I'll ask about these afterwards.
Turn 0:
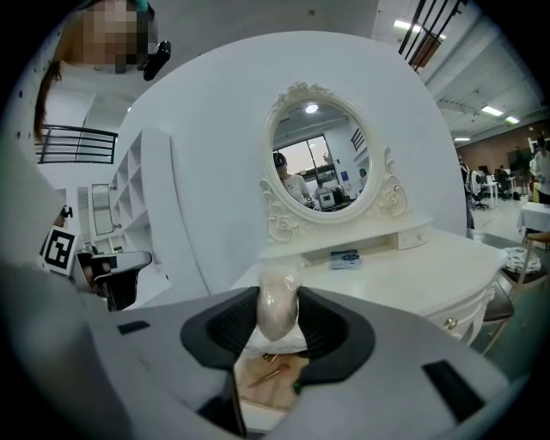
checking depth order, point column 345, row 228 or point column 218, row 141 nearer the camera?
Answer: point column 345, row 228
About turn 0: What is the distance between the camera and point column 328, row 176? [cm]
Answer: 55.4 centimeters
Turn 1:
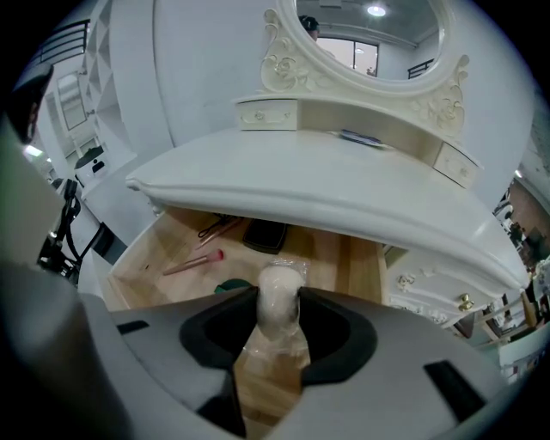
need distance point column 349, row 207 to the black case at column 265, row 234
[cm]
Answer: 15.5 centimeters
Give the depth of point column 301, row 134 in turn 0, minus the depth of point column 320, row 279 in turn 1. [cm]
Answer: 37.2 centimeters
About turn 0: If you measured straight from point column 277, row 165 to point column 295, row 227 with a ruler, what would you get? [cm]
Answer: 30.4 centimeters
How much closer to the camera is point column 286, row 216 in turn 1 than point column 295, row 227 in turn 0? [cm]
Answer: 49.3 centimeters
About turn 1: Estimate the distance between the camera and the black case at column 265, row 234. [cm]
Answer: 22.0 centimeters
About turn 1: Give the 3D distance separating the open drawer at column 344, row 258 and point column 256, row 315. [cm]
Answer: 16.5 centimeters
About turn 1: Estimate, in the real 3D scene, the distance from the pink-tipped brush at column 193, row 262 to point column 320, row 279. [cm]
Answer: 20.3 centimeters
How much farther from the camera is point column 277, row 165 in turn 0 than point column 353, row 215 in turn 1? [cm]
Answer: 49.9 centimeters
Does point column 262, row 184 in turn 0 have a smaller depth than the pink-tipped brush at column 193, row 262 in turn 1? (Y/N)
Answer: N
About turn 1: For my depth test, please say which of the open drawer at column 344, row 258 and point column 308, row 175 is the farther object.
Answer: the open drawer at column 344, row 258
